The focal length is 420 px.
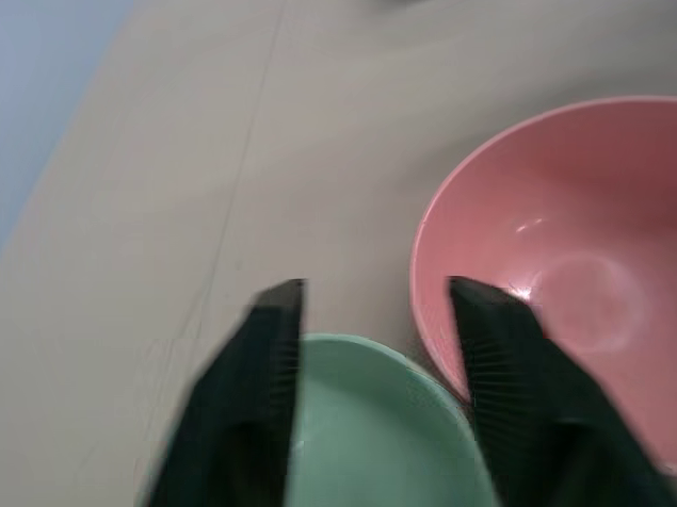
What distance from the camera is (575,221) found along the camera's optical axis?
0.20 meters

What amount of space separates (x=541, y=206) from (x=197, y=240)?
0.879 ft

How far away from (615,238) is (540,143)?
5.8cm

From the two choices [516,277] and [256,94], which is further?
[256,94]

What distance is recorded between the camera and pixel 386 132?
30.1 cm

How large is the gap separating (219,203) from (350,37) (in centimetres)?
19.2

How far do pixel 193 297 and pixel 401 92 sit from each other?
224mm

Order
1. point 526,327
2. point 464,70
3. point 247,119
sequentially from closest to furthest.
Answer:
point 526,327, point 464,70, point 247,119

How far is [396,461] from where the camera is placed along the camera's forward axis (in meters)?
0.18

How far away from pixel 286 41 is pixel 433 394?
40.4cm

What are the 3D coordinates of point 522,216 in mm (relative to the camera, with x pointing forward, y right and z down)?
(205, 90, -18)

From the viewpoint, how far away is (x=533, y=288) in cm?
20.4

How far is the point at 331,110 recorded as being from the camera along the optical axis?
1.134 ft

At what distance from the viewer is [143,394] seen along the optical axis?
311mm

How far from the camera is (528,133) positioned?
178mm

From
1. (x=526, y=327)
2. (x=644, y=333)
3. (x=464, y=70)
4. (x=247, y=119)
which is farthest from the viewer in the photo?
(x=247, y=119)

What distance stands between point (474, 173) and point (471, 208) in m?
0.02

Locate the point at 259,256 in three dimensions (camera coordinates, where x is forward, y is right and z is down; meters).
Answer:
(0.311, -0.058, 0.002)

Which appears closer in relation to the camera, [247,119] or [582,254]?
[582,254]

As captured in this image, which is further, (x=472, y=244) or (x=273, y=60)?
(x=273, y=60)

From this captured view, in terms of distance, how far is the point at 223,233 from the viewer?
13.56 inches

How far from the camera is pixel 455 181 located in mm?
185

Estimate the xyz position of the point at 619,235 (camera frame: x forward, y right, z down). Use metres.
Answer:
(0.189, 0.128, -0.008)
